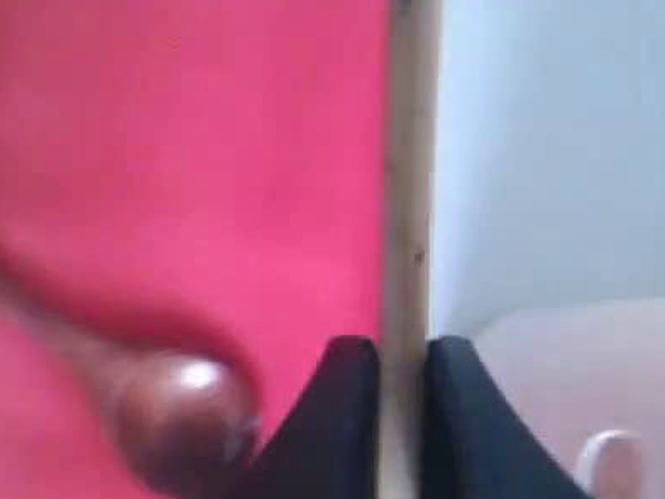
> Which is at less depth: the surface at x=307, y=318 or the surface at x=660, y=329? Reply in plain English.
Of the surface at x=660, y=329 and the surface at x=307, y=318, the one nearer the lens is the surface at x=660, y=329.
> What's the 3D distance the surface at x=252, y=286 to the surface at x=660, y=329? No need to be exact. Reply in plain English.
The distance from the surface at x=252, y=286 to the surface at x=660, y=329 is 132 millimetres.
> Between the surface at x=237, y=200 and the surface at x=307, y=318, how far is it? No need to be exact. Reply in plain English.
Between the surface at x=307, y=318 and the surface at x=237, y=200, the distance is 48 millimetres.
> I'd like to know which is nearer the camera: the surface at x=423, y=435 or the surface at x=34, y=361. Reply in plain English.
Of the surface at x=423, y=435 and the surface at x=34, y=361, the lower depth value goes to the surface at x=423, y=435.
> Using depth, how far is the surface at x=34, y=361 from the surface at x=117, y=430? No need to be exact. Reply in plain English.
A string stretched from the surface at x=34, y=361 to the surface at x=117, y=430 would measure 33 millimetres.
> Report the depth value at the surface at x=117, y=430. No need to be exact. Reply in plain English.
The distance between the lens and the surface at x=117, y=430 is 270 millimetres.
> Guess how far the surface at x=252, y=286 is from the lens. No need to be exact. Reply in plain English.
From where the picture was taken, the surface at x=252, y=286 is about 288 millimetres away.
